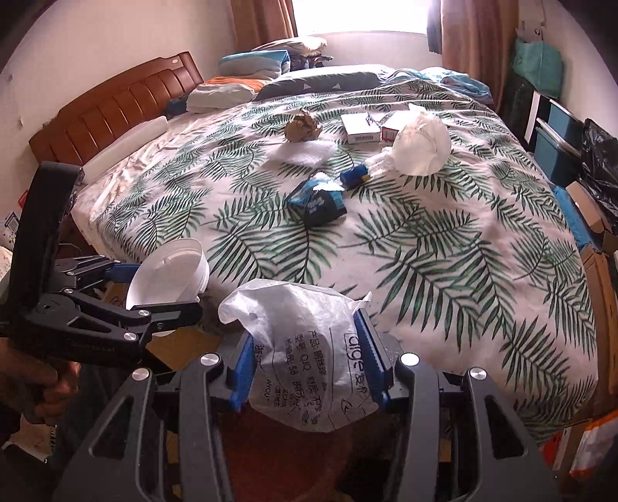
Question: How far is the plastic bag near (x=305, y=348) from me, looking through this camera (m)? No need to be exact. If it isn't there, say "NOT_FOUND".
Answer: 0.10 metres

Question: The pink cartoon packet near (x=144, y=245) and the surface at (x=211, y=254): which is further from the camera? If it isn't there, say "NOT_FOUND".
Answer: NOT_FOUND

